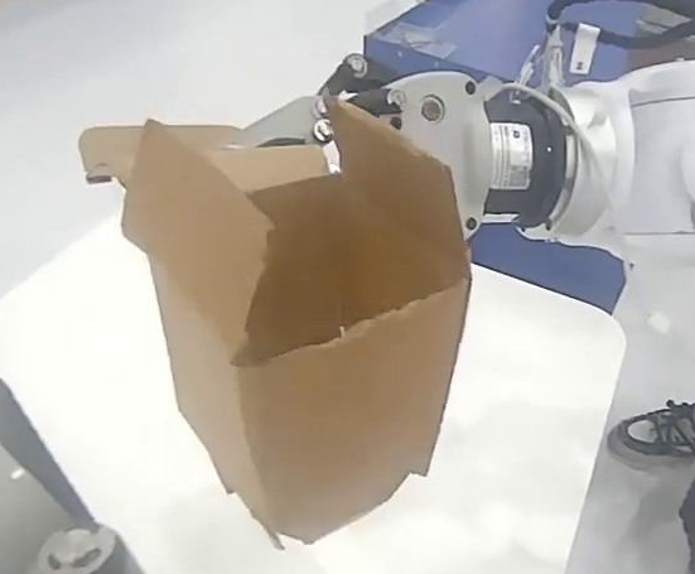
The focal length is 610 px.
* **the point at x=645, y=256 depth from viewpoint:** 31.6 cm
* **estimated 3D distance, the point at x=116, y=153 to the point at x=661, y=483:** 133.8 cm
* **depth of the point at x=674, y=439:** 126.1 cm
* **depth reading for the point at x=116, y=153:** 26.0 cm
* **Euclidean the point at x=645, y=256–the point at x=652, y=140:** 6.2 cm
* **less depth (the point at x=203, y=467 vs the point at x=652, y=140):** The point at x=652, y=140
